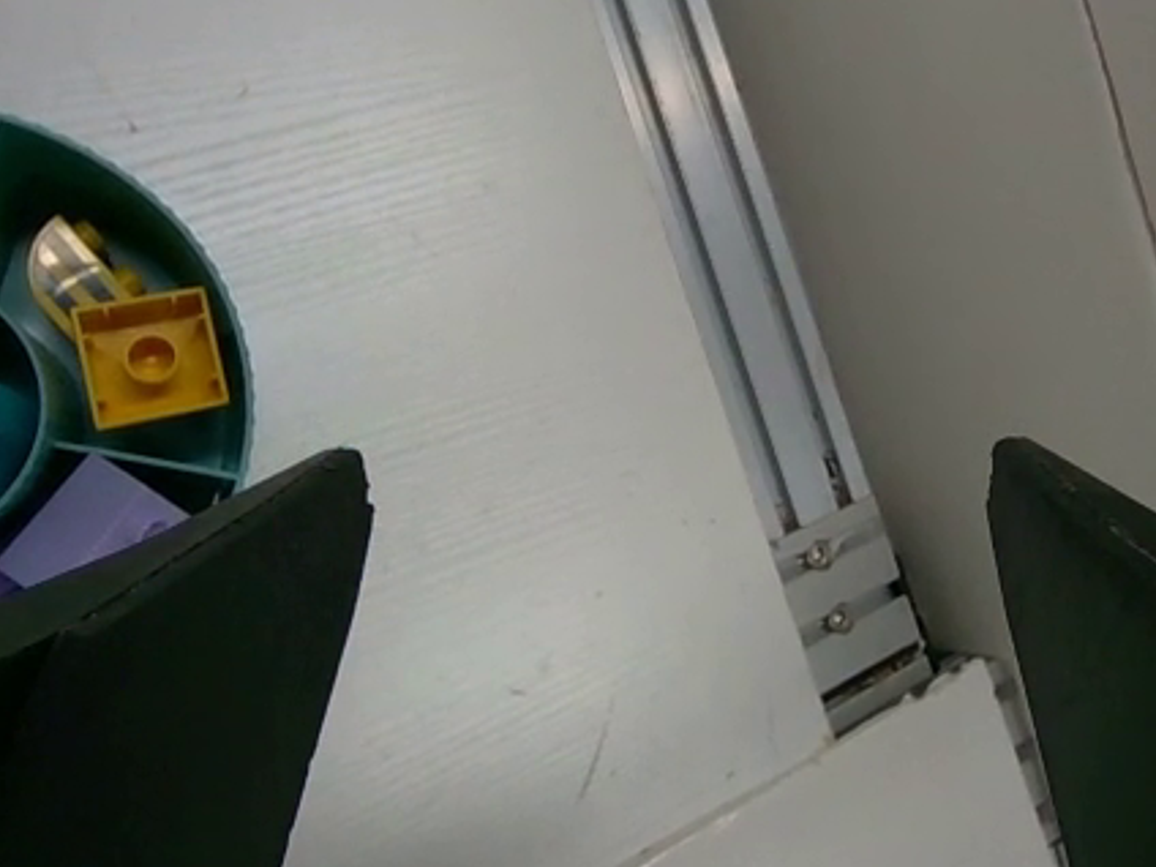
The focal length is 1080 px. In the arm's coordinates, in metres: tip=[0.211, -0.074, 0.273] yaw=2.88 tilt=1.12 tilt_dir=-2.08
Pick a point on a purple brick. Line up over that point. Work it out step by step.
Purple brick: at (99, 511)
Spot straight below the gripper: (378, 508)
Offset right in the picture ≈ -0.079 m
Offset up in the picture ≈ -0.003 m
Picture right, in the arm's axes = (cos(yaw), sin(yaw)) = (cos(2.88), sin(2.88)) = (-0.966, 0.259)
Picture up, in the arm's axes = (-sin(yaw), cos(yaw)) = (-0.259, -0.966)
Move = offset right × picture right + offset up × picture up = -0.079 × (-0.966, 0.259) + (-0.003) × (-0.259, -0.966) = (0.077, -0.018) m
Target = tip + move = (0.211, -0.074) + (0.077, -0.018) = (0.288, -0.092) m
Distance to move = √(0.077² + (-0.018)²) = 0.079 m
Lined up already (within 0.02 m)? 0.079 ≥ 0.02, so no
